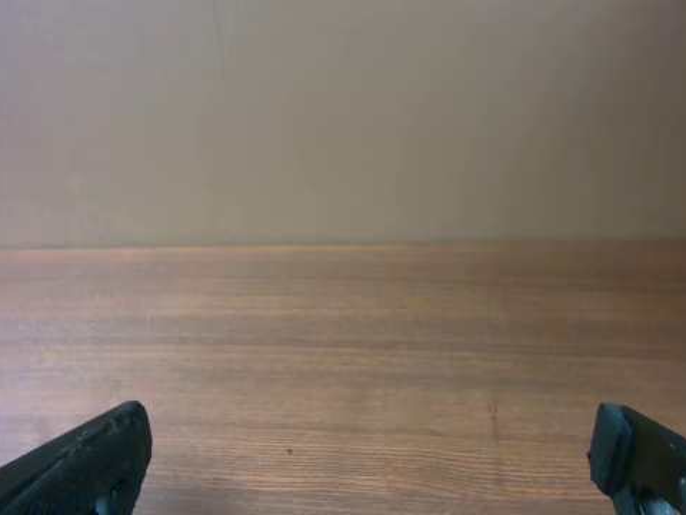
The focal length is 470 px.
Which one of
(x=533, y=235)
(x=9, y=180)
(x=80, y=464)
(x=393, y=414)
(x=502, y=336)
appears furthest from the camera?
(x=9, y=180)

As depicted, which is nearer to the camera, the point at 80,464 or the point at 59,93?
the point at 80,464

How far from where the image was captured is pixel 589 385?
14.08 inches

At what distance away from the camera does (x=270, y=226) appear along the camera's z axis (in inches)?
25.83

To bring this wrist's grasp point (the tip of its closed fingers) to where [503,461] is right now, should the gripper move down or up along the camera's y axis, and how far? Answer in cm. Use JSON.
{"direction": "down", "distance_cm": 10.2}

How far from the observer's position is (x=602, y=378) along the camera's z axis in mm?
364

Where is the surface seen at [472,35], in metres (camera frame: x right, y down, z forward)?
(0.149, -0.254, 0.517)

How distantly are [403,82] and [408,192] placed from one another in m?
0.138

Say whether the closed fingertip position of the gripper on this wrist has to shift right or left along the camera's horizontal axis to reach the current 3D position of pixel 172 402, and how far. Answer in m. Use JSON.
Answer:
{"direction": "left", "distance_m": 0.145}

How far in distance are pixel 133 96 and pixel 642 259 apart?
666mm

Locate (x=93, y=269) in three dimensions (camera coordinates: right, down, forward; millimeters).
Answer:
(-327, 16, 636)

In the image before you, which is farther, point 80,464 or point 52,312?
point 52,312

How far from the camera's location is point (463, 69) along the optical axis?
0.534m

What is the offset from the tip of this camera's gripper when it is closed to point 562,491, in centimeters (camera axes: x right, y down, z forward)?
(13.0, 11.2, 18.4)

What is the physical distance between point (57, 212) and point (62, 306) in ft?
0.666

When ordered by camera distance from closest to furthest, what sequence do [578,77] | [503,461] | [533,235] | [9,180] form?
[503,461]
[578,77]
[533,235]
[9,180]

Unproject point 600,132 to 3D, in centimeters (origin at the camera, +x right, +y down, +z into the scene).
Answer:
(31.7, -15.4, 54.2)

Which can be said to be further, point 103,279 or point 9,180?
point 9,180

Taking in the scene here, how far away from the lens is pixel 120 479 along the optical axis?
0.087m

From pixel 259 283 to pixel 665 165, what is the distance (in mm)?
524

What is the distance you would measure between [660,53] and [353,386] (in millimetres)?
502

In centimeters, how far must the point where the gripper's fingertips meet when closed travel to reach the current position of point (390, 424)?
26.5

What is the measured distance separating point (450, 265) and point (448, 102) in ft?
0.650

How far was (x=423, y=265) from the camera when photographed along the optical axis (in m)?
0.571

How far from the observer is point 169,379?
414mm

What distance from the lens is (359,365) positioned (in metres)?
0.408

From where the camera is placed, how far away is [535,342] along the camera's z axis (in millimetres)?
415
